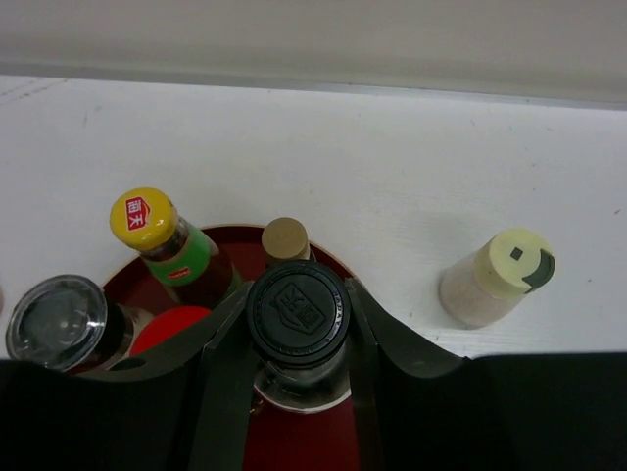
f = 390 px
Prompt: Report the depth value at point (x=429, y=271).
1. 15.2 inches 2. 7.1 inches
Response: 1. 15.2 inches

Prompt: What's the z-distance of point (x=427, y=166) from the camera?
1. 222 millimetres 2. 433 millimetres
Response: 2. 433 millimetres

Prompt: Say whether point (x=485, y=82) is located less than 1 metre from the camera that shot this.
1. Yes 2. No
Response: 1. Yes

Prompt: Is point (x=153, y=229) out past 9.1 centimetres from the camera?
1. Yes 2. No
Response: 1. Yes

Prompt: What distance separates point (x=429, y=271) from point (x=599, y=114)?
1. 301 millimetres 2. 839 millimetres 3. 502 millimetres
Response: 1. 301 millimetres

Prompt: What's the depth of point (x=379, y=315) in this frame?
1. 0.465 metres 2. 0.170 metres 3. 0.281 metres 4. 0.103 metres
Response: 4. 0.103 metres

